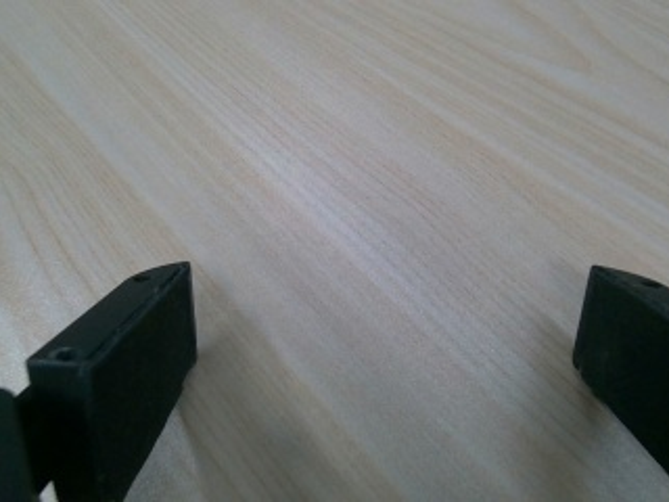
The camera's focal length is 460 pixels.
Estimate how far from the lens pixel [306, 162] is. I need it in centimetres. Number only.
12.8
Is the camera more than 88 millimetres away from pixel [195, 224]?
Yes
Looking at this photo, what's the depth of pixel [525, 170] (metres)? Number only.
0.126
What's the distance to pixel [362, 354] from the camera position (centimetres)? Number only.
10.2
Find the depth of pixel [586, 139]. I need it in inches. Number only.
5.1
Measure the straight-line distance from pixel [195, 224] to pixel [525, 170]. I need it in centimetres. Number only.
9.1
